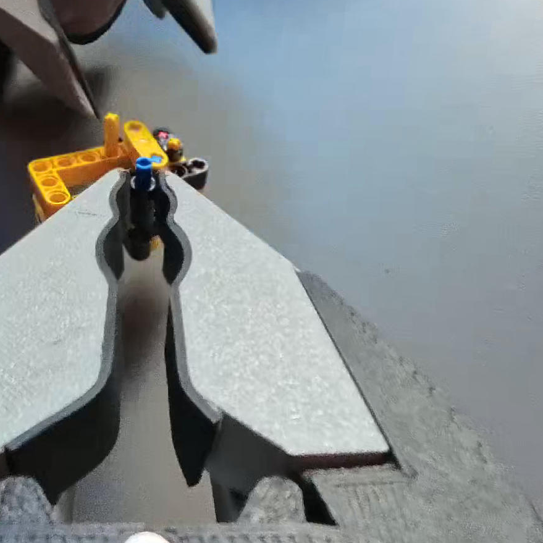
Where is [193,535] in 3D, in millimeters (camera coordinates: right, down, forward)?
(-9, 27, 55)

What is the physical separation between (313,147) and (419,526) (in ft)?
0.516

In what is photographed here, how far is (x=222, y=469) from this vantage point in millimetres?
75

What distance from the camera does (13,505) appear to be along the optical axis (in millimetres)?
55

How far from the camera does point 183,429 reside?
3.08 inches

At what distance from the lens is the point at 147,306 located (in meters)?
0.189

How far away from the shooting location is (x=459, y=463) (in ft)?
0.243

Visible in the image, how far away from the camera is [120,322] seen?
7.43 inches

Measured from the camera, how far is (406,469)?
0.235 feet

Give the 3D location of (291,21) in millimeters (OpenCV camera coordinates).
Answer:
(8, -121, 238)

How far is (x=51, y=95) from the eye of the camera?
27.2 cm

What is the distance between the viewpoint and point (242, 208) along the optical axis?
199 millimetres

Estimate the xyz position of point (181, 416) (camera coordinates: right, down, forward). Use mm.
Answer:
(-14, 22, 77)
